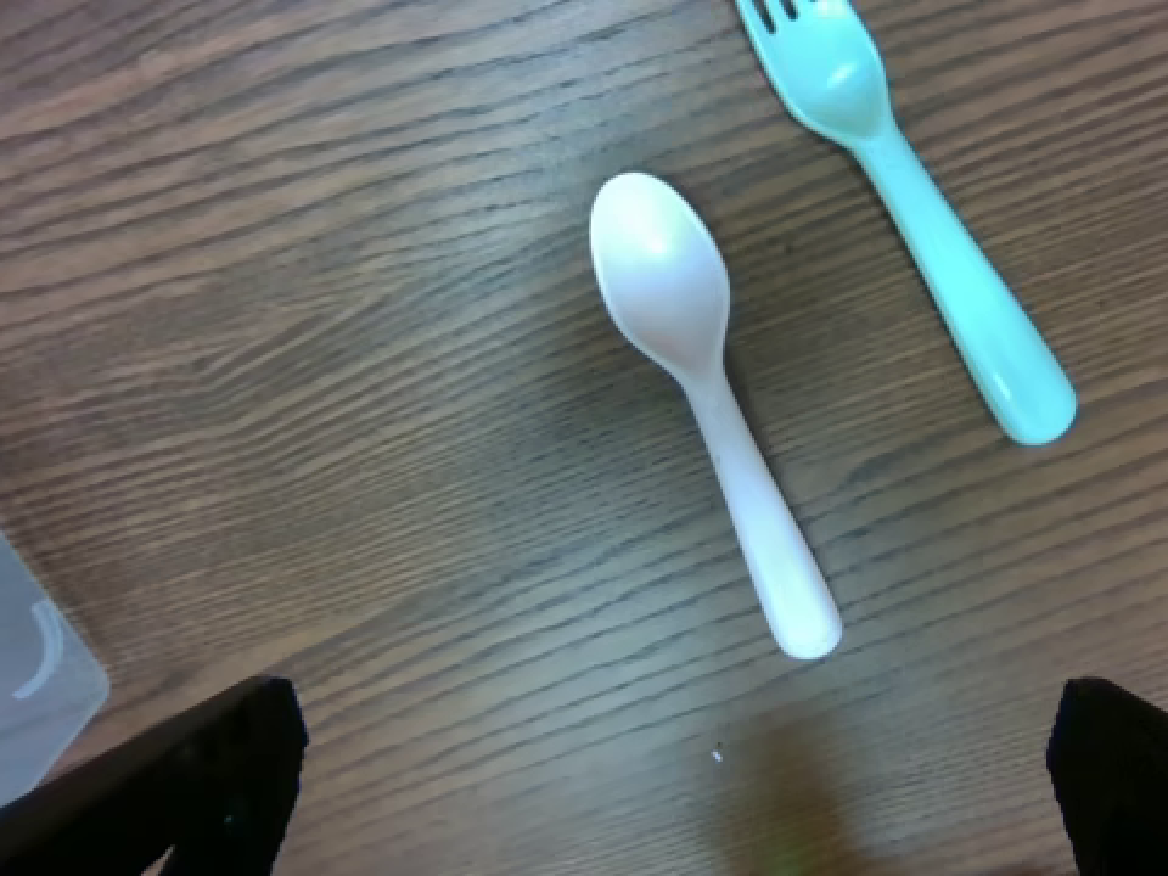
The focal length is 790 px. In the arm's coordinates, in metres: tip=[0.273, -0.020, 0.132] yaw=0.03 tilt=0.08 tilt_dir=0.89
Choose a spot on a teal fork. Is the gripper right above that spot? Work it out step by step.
Teal fork: at (813, 47)
Where the gripper would land: (641, 380)
Offset right in the picture ≈ 0.042 m
Offset up in the picture ≈ 0.086 m
Picture right, in the arm's axes = (cos(yaw), sin(yaw)) = (cos(0.03), sin(0.03)) = (1.000, 0.030)
Picture up, in the arm's axes = (-sin(yaw), cos(yaw)) = (-0.030, 1.000)
Move = offset right * picture right + offset up * picture up = 0.042 * (1.000, 0.030) + 0.086 * (-0.030, 1.000) = (0.039, 0.087) m
Target = tip + move = (0.273, -0.020) + (0.039, 0.087) = (0.312, 0.067) m
Distance to move = sqrt(0.039^2 + 0.087^2) = 0.095 m
Lined up (within 0.02 m)? 0.095 >= 0.02, so no
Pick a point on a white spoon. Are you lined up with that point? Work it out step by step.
White spoon: at (663, 281)
Where the gripper would land: (641, 380)
Offset right in the picture ≈ 0.005 m
Offset up in the picture ≈ 0.031 m
Picture right, in the arm's axes = (cos(yaw), sin(yaw)) = (cos(0.03), sin(0.03)) = (1.000, 0.030)
Picture up, in the arm's axes = (-sin(yaw), cos(yaw)) = (-0.030, 1.000)
Move = offset right * picture right + offset up * picture up = 0.005 * (1.000, 0.030) + 0.031 * (-0.030, 1.000) = (0.004, 0.031) m
Target = tip + move = (0.273, -0.020) + (0.004, 0.031) = (0.277, 0.011) m
Distance to move = sqrt(0.004^2 + 0.031^2) = 0.031 m
Lined up (within 0.02 m)? 0.031 >= 0.02, so no
